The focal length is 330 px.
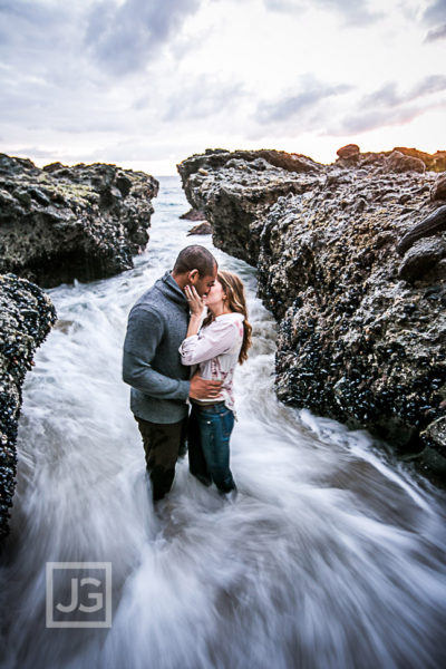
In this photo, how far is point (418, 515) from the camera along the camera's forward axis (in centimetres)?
325

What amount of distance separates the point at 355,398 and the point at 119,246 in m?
10.5

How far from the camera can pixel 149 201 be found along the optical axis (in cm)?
1909

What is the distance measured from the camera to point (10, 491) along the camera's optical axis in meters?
2.97

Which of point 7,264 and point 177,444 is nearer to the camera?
point 177,444

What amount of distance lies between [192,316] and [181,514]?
222cm

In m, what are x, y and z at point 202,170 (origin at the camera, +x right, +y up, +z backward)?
(-0.79, 6.26, -12.46)

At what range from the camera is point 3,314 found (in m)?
4.11

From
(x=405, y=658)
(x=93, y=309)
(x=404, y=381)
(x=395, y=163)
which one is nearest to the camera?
(x=405, y=658)

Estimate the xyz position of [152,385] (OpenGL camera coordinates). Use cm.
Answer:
(-51, -36, -234)

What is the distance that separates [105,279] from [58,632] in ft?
33.1

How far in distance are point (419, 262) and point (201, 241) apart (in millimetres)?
16060

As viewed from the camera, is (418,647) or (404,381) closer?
(418,647)

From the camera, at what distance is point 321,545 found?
316 cm

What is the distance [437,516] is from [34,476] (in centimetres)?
442

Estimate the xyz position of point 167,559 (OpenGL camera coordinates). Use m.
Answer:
(-0.52, -2.11, -3.07)

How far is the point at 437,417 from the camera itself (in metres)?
2.96

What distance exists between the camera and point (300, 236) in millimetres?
5586

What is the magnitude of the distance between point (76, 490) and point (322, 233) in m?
4.88

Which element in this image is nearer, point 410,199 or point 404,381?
point 404,381

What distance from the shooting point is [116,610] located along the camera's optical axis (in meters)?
2.66

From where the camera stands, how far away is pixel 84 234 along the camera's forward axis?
9.49 m

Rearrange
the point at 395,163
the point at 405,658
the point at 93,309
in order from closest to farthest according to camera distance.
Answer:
the point at 405,658
the point at 395,163
the point at 93,309
